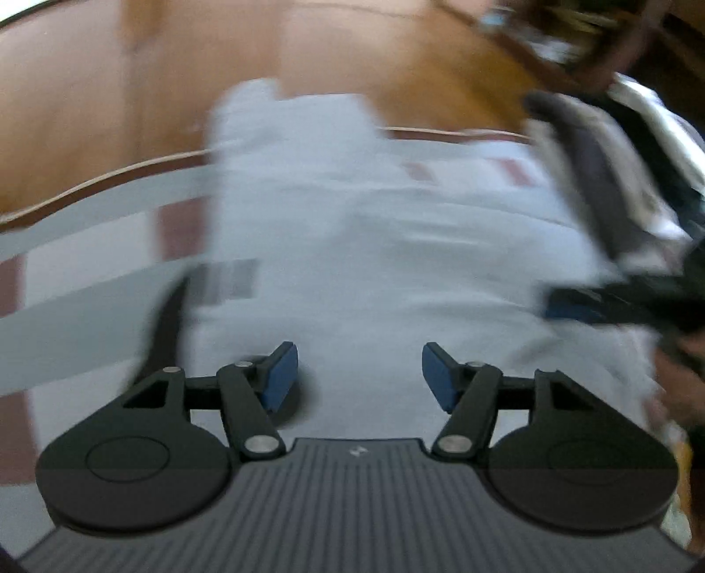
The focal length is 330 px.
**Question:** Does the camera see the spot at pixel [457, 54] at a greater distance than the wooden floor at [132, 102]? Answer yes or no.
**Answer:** Yes.

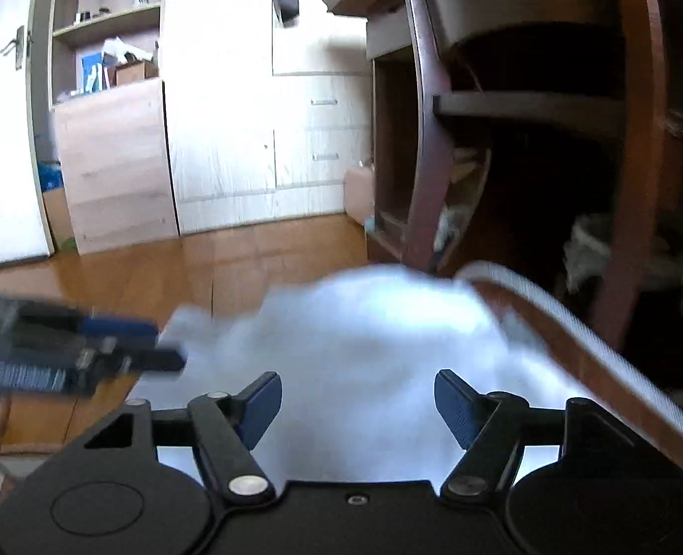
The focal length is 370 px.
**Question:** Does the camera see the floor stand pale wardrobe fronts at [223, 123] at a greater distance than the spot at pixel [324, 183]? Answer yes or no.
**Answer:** No.

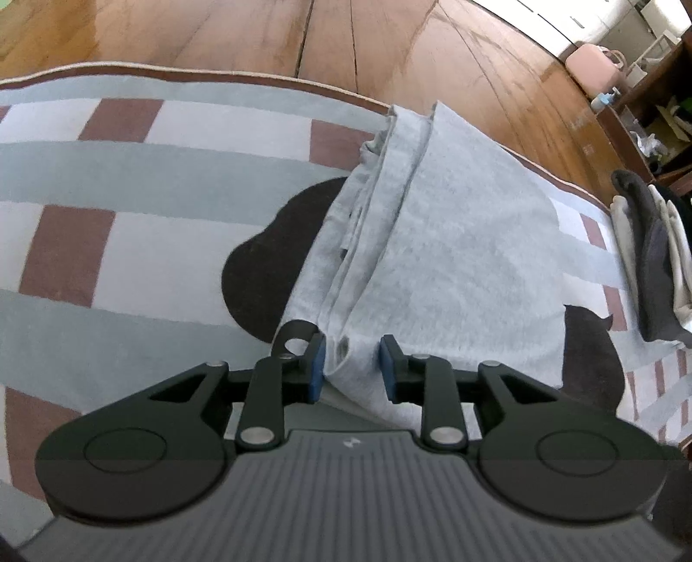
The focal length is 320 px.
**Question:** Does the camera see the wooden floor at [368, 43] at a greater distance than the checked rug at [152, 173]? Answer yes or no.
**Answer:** Yes.

